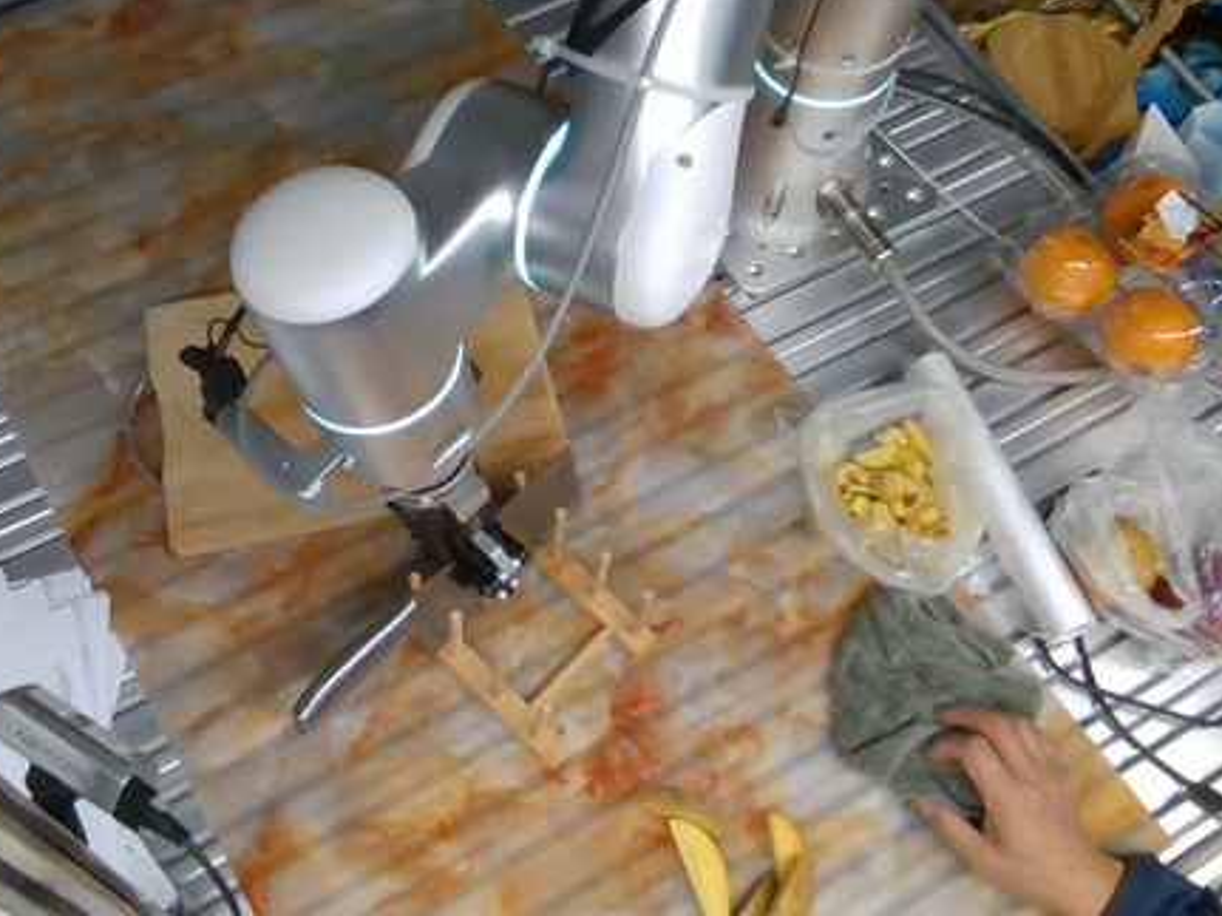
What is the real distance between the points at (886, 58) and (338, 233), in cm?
62.0
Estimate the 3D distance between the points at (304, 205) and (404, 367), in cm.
11.4
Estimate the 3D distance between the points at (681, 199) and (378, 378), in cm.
18.0
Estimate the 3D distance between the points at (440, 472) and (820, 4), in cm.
49.8
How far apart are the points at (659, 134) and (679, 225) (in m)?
0.046
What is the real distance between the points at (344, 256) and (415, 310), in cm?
6.8
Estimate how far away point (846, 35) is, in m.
1.014
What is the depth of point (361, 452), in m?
0.750
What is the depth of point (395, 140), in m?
0.678
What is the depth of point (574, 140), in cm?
65.7
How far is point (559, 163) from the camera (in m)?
0.664
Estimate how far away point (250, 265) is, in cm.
60.8
